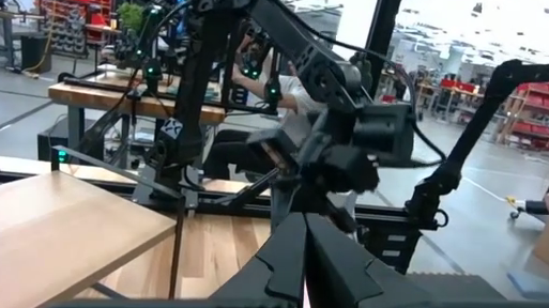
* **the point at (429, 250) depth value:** 2594 millimetres
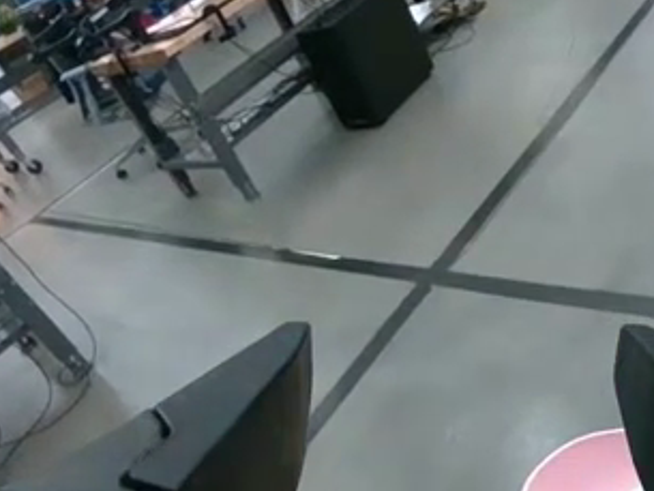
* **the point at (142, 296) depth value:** 3122 millimetres
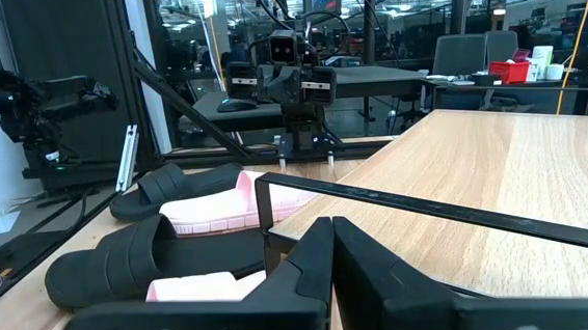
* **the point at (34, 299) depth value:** 366 millimetres
